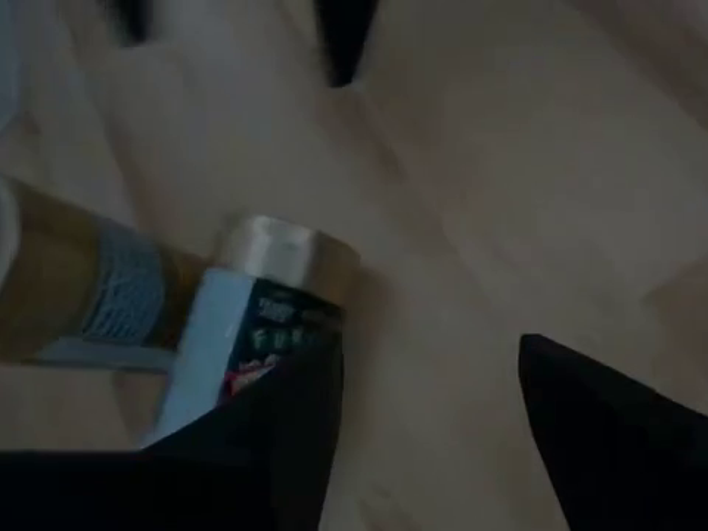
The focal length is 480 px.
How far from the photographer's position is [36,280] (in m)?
0.151

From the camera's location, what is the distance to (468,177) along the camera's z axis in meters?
0.216

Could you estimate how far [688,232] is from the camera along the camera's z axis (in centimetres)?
17.6

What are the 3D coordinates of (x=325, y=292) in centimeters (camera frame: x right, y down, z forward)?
(-1.1, 1.1, 18.7)

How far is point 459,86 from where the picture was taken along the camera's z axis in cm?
23.0

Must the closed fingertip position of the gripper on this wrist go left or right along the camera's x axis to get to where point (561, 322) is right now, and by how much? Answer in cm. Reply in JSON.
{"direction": "right", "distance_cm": 6.3}

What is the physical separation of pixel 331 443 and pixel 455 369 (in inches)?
4.50

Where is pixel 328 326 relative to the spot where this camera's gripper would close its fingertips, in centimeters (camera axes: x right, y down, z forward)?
(-2.9, 0.5, 8.4)

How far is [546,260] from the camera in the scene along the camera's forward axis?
7.63 inches

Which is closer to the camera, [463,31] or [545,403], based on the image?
[545,403]

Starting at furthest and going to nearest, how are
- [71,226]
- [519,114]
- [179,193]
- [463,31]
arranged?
[179,193]
[463,31]
[519,114]
[71,226]

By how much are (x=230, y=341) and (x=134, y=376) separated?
117mm

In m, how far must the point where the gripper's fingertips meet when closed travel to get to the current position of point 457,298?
0.100

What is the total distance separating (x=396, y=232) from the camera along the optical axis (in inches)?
8.78

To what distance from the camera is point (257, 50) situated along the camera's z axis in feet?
0.937

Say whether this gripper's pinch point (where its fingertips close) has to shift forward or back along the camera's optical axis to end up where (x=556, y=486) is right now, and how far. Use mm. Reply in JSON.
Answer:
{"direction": "back", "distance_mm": 23}

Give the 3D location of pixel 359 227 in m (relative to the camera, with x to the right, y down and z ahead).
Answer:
(0.003, -0.018, 0.231)

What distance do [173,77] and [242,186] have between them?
100mm

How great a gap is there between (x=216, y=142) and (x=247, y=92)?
0.034 m

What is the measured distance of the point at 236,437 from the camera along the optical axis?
0.203ft

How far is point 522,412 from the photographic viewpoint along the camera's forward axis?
0.183 m

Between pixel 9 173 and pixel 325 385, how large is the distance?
13.84 inches

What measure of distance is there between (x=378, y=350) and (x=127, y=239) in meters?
0.110

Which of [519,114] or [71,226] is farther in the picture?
[519,114]

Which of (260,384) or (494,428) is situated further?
(494,428)

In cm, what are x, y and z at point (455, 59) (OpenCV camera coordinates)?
(5.0, -10.2, 23.4)

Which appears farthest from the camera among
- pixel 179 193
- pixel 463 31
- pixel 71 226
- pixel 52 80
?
pixel 52 80
